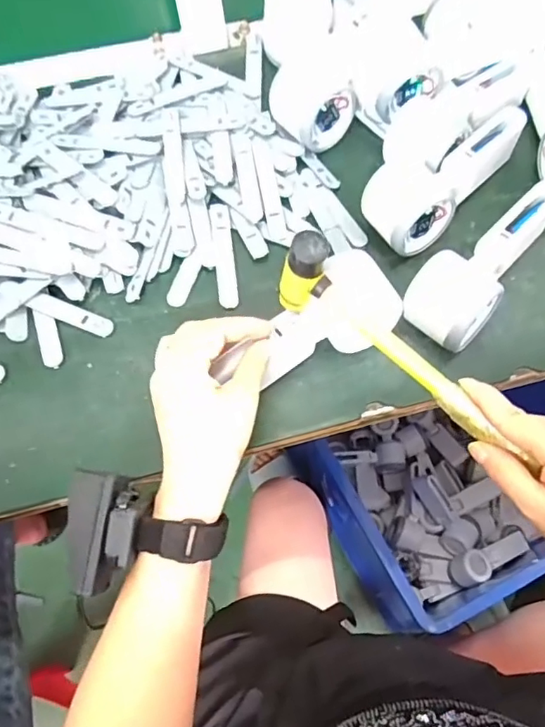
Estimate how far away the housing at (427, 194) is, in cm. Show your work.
Opposite edges: (384, 241), (518, 106)
True size ≈ 15.8 cm
Size in pixels = √((518 - 384)² + (241 - 106)²) = 190 px
Focal length ≈ 550 px
Depth = focal length · true size / size in pixels = 550 · 15.8 / 190 = 45.7 cm
